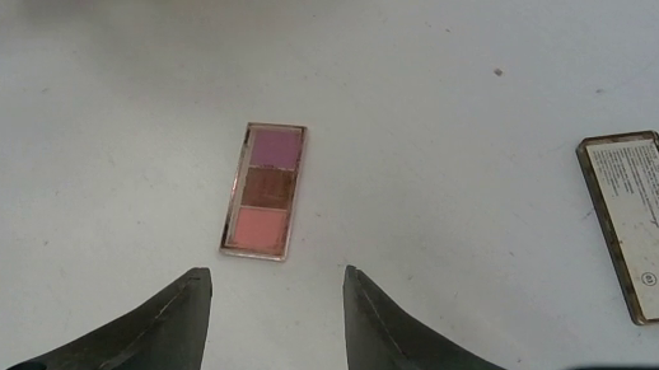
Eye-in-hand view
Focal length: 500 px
I'm about to grab the square palette located at (261, 206). How wide is it (cm)?
Answer:
4.5
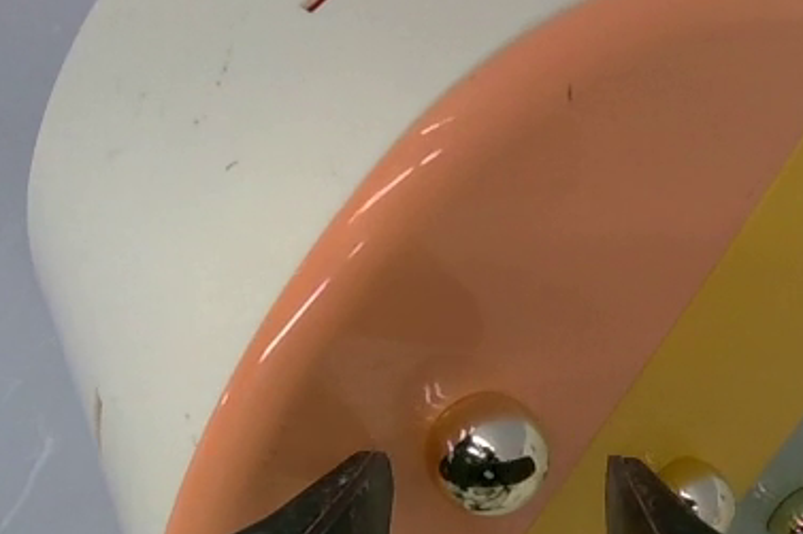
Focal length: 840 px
I'm about to grab the chrome ball knob located at (486, 445). How wide is it (cm)?
Answer:
2.2
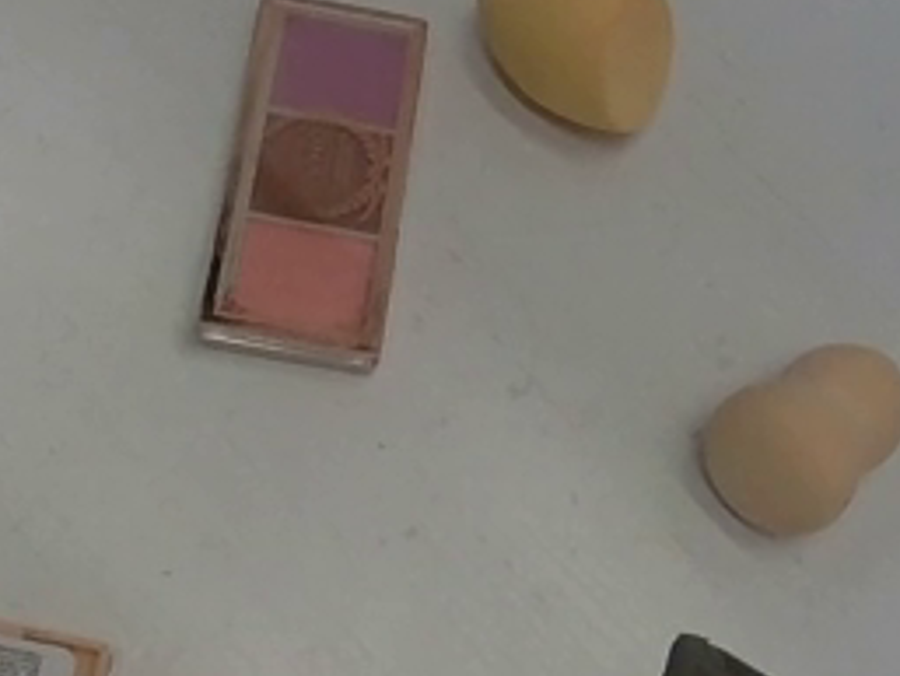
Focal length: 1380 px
I'm about to grab the pink palette located at (309, 215). How wide is it (cm)?
Answer:
4.4
